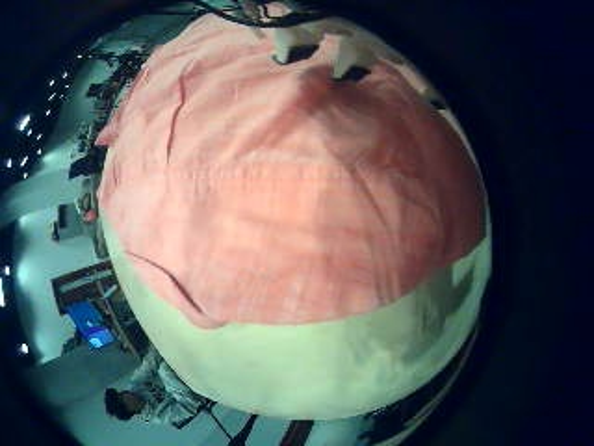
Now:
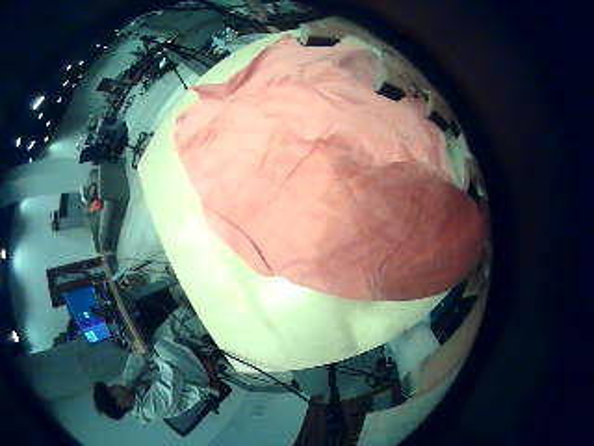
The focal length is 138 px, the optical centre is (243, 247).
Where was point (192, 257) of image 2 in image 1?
[136, 307]
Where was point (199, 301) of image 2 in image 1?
[152, 339]
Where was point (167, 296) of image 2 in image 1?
hidden
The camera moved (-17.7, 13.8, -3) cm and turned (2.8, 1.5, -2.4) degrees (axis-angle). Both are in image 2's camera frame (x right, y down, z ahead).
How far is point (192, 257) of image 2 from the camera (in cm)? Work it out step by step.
Same point in image 1: (136, 307)
Lens distortion: too large to triangulate
Depth by eye ≈ 30.4 cm
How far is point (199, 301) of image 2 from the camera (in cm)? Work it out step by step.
Same point in image 1: (152, 339)
Lens distortion: too large to triangulate
Depth by eye ≈ 31.9 cm
